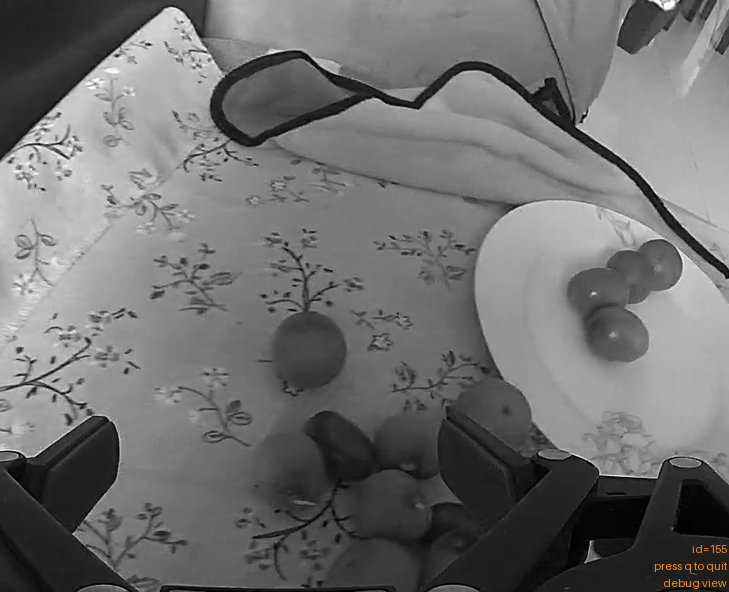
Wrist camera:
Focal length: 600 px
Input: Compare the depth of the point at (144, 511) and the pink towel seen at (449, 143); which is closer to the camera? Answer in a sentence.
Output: That's the point at (144, 511).
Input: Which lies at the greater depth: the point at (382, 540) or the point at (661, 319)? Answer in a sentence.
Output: The point at (661, 319) is further.
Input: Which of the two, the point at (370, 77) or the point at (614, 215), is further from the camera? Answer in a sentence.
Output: The farther one is the point at (370, 77).
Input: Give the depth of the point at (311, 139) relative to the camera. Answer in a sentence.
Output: It's about 335 millimetres away.
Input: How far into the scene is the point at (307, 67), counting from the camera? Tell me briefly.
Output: 351 millimetres, roughly.
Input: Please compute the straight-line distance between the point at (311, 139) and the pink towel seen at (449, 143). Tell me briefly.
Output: Just about 85 millimetres.
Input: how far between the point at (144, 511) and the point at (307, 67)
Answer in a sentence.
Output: That's roughly 272 millimetres.
